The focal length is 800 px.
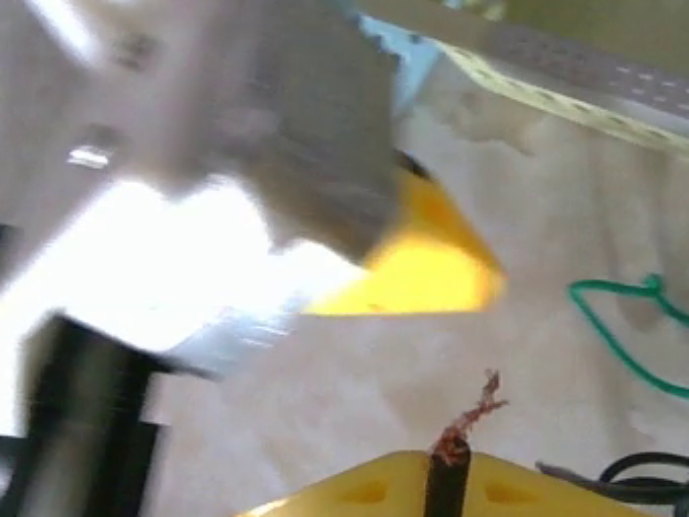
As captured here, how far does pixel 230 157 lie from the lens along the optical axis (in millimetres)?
89

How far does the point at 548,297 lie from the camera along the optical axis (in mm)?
275

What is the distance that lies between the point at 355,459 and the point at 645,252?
0.422ft

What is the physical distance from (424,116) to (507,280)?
0.084m

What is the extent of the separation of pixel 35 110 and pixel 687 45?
0.390 m

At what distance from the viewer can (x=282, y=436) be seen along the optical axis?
0.323 metres

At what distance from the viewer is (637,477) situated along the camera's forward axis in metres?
0.241

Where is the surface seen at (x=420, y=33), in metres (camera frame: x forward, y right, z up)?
(0.233, 0.023, 0.067)

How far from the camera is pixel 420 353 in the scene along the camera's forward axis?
0.977 ft

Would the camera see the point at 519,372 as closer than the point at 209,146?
No

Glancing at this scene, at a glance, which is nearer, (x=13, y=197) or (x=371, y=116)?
(x=371, y=116)

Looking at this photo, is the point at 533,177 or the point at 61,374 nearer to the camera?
the point at 61,374

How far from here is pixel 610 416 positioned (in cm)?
25.1

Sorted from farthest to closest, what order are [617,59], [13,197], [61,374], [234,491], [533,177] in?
1. [13,197]
2. [234,491]
3. [533,177]
4. [617,59]
5. [61,374]

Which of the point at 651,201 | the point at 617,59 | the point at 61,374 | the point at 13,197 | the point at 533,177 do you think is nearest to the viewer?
the point at 61,374

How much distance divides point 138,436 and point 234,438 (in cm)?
18.5

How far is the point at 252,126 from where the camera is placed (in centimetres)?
8.8

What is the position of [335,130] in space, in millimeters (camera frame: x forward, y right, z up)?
(95, -1, 15)

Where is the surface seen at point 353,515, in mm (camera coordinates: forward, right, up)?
(76, 1, -24)

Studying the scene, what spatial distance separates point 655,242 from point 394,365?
106 mm

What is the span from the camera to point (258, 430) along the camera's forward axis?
330 millimetres

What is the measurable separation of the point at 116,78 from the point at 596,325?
199 mm

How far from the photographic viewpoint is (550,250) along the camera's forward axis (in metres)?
0.279
